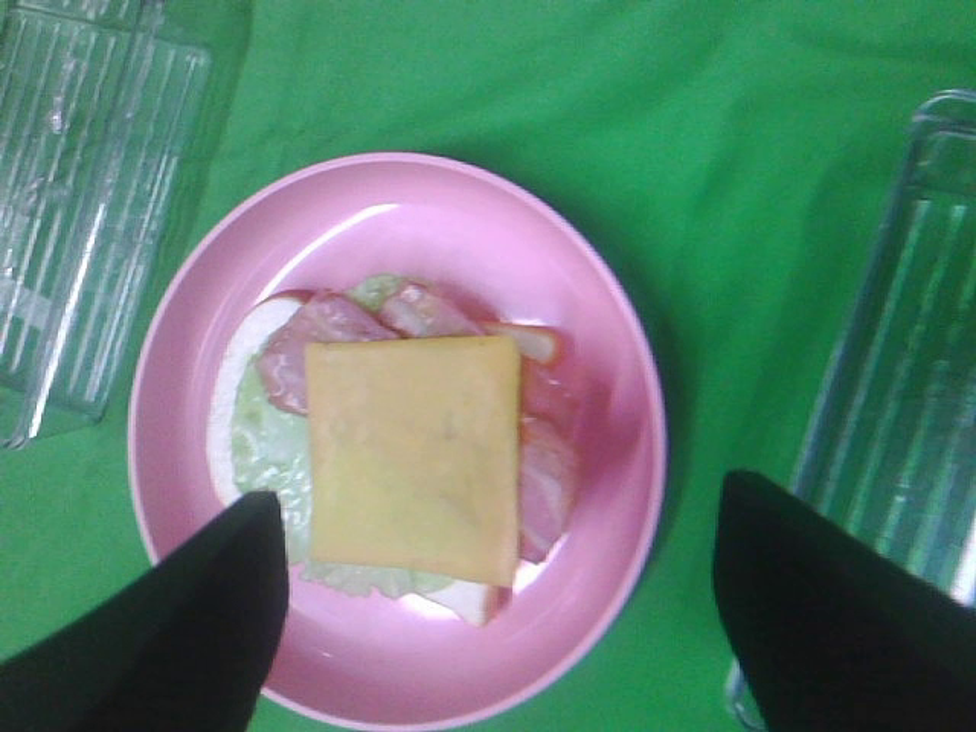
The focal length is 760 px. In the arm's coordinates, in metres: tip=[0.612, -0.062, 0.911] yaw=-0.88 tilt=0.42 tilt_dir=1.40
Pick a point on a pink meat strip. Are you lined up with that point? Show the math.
Pink meat strip: pixel (330, 319)
Where the gripper would land: (602, 404)
Gap right in the picture: about -0.097 m
Gap up in the picture: about 0.029 m
Picture right, in the arm's axes = (cos(yaw), sin(yaw)) = (cos(-0.88), sin(-0.88)) = (0.637, -0.771)
Picture up, in the arm's axes = (-sin(yaw), cos(yaw)) = (0.771, 0.637)
Move = gap right * picture right + gap up * picture up = -0.097 * (0.637, -0.771) + 0.029 * (0.771, 0.637) = (-0.039, 0.093) m
Target = tip + move = (0.612, -0.062) + (-0.039, 0.093) = (0.573, 0.031) m
Length of the move = sqrt((-0.039)^2 + 0.093^2) = 0.101 m
Lined up (within 0.02 m)? 0.101 >= 0.02, so no
